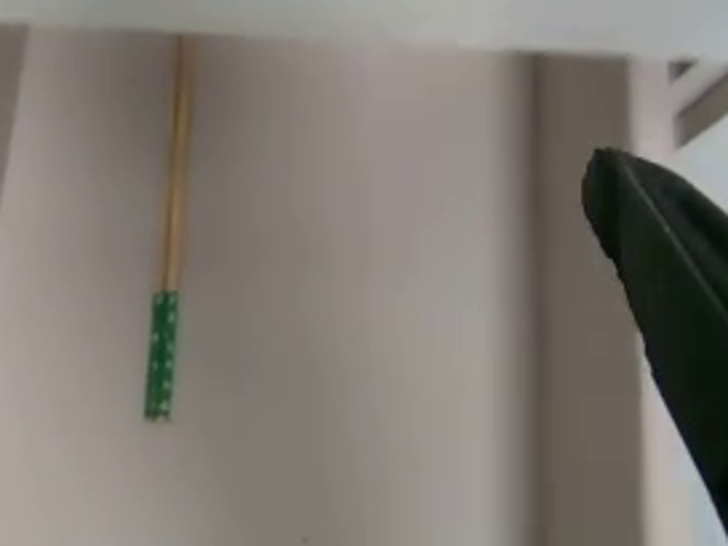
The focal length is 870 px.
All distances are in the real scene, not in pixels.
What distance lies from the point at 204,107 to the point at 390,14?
0.704ft

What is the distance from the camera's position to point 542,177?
0.52m

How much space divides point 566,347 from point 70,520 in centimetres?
28.2

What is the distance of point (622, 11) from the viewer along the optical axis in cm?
36.4

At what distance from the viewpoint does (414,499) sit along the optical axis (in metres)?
0.50

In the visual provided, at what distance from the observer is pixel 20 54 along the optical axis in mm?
505

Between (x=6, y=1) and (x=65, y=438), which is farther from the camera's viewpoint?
(x=65, y=438)

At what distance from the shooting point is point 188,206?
0.52 metres

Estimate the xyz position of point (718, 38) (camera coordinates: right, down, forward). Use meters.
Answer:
(0.145, -0.099, 0.389)

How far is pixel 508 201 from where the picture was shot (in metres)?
0.55

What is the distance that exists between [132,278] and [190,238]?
0.04m

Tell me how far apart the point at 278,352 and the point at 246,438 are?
2.03 inches

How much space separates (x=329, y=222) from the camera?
0.53 metres

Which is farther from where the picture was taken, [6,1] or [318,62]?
[318,62]

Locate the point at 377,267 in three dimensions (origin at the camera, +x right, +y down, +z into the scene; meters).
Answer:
(0.005, -0.004, 0.531)

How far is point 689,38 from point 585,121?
8.1 cm

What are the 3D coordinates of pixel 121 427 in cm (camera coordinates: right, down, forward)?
(-13.9, 8.8, 48.9)

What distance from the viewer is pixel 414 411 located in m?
0.51

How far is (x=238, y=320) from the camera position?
512mm

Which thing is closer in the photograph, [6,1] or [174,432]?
[6,1]

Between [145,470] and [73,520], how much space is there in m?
0.05
